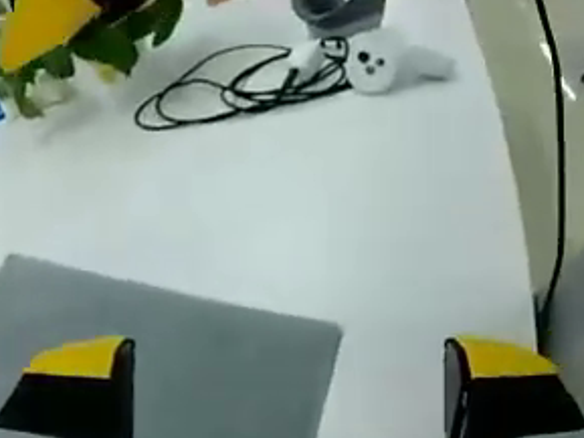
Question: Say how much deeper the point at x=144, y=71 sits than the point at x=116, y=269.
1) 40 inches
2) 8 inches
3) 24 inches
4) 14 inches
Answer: 4)

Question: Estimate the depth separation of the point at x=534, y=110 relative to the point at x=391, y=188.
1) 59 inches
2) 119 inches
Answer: 1)

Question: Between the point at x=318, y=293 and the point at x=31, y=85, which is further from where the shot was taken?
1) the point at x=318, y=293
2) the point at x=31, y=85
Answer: 2)

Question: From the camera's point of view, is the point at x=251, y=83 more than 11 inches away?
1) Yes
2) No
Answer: 1)

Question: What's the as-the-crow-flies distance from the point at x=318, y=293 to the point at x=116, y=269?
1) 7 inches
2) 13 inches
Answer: 1)

